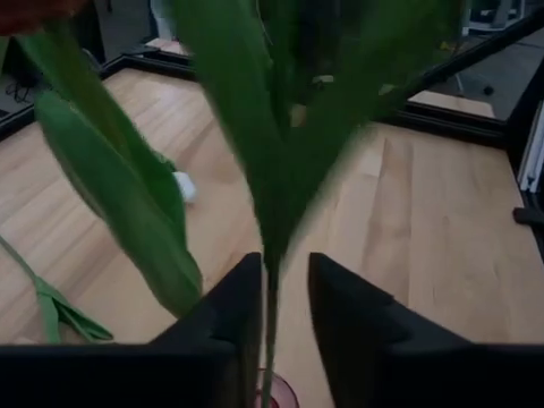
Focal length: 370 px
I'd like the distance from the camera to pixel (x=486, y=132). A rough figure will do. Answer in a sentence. From where the picture was taken, pixel (x=486, y=132) is about 636 mm away.
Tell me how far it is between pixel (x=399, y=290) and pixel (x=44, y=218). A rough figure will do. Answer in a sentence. The distance of pixel (x=399, y=290) from pixel (x=44, y=218) is about 402 mm.
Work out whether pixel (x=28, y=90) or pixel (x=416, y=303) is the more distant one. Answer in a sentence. Between pixel (x=28, y=90) and pixel (x=416, y=303), the greater distance from the camera belongs to pixel (x=28, y=90).
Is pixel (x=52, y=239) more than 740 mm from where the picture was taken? No
